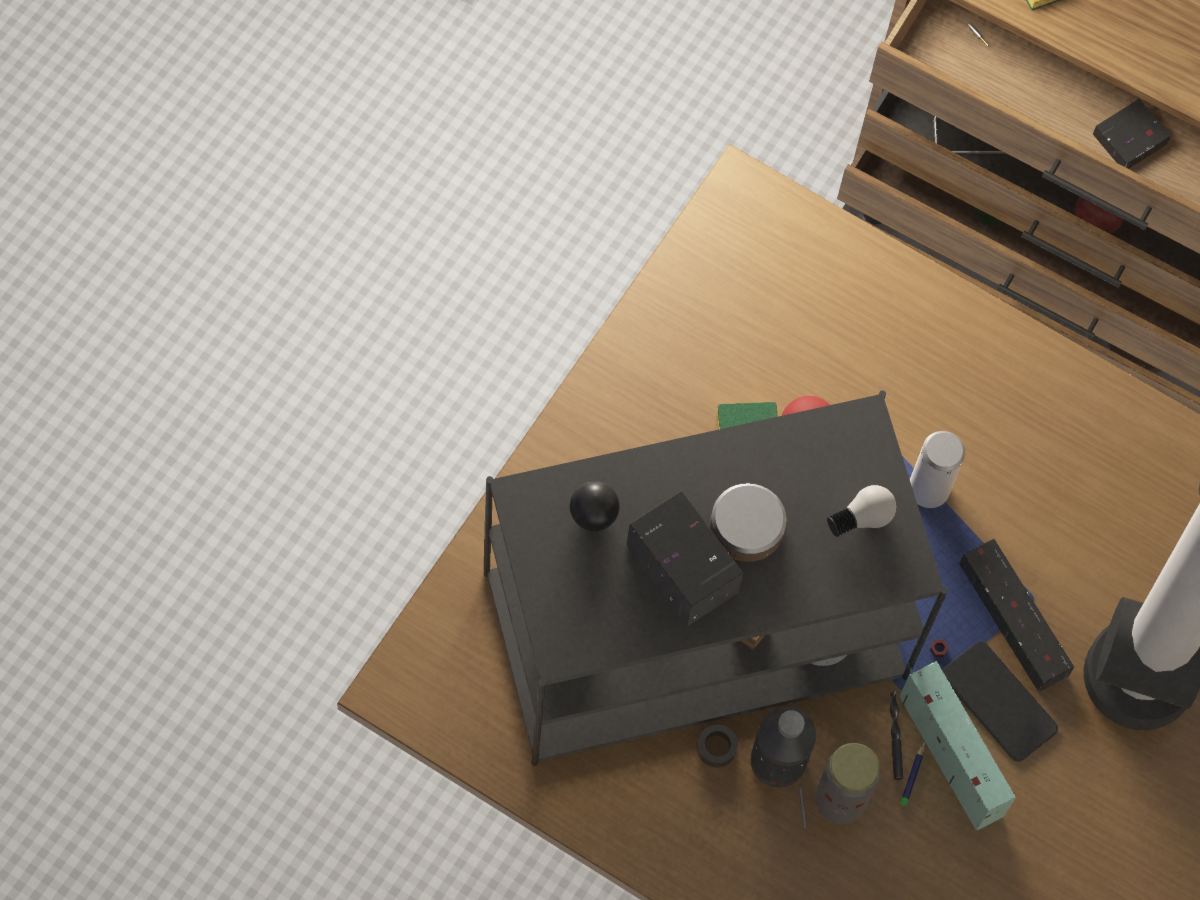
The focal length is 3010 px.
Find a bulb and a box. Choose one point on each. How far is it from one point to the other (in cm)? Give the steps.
Bulb: pixel (865, 511), depth ≈ 340.4 cm
Box: pixel (684, 558), depth ≈ 334.3 cm
Difference across the image ≈ 21.3 cm
Depth difference = 340.4 - 334.3 = 6.1 cm
Straight-line distance = sqrt(difference across the image^2 + depth difference^2) = sqrt(21.3^2 + 6.1^2) = 22.2 cm
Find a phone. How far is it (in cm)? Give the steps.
Location: (1000, 701)
Opposite edges: (960, 655), (1039, 746)
Span in pixels = sqrt((1039 - 960)^2 + (746 - 655)^2) = 121 px
Actual span ≈ 14.8 cm
Distance from the camera = focal length * actual span / span in pixels = 3010 * 14.8 / 121 = 368.2 cm
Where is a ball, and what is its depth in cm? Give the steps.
Location: (594, 506)
Opposite edges: (570, 506), (619, 506)
Span in pixels = 619 - 570 = 49 px
Actual span ≈ 5.5 cm
Distance from the camera = focal length * actual span / span in pixels = 3010 * 5.5 / 49 = 337.9 cm
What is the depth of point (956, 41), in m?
4.525
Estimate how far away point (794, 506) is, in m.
3.447
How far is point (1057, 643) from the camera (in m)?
3.695
